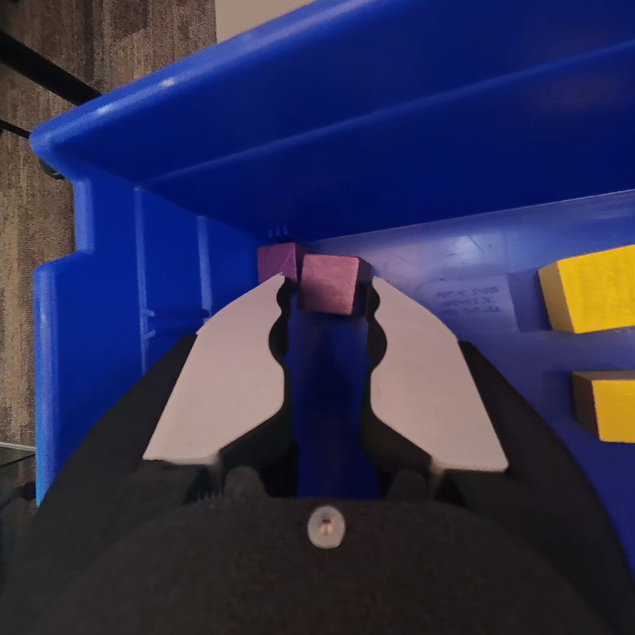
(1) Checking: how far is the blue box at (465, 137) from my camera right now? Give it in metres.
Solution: About 0.085 metres
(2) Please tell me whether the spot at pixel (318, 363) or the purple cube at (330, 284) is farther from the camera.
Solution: The spot at pixel (318, 363)
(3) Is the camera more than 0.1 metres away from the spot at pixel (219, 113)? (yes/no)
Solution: No
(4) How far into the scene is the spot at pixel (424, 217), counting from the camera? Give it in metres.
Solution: About 0.138 metres
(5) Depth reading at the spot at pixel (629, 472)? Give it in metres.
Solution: About 0.117 metres
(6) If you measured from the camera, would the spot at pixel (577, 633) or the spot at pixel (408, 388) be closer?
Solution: The spot at pixel (577, 633)
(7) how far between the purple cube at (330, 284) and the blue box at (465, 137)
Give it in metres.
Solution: About 0.070 metres
